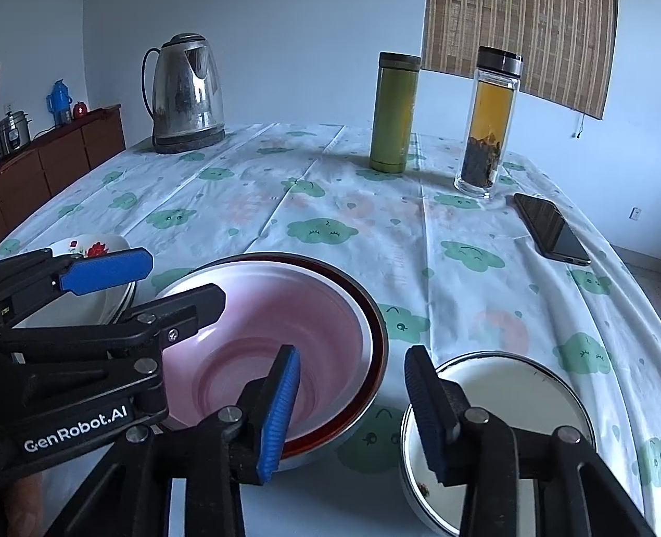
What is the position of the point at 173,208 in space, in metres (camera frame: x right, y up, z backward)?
(-0.203, 0.077, -0.373)

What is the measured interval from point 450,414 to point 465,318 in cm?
17.8

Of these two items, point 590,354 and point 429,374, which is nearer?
point 429,374

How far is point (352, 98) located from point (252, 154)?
1327mm

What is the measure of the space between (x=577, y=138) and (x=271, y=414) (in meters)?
2.130

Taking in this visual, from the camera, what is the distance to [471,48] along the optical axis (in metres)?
1.302

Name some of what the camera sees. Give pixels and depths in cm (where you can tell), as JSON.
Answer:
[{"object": "white metal-rimmed bowl", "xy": [503, 396], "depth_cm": 14.9}, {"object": "wooden cabinet", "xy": [43, 162]}]

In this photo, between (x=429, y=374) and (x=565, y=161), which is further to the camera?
(x=565, y=161)

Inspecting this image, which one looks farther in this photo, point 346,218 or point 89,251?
point 346,218

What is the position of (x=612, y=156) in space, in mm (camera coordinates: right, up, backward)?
(1766, 725, -1337)

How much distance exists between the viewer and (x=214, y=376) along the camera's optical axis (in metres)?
0.175

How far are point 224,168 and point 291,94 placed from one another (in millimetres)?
1448

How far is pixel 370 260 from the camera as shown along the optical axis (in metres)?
0.294

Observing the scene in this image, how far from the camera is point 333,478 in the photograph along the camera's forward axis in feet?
0.473

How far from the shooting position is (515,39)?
1.180m

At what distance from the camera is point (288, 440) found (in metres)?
0.107

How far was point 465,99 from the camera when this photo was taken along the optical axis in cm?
147.9

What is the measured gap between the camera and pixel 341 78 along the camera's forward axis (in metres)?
1.539
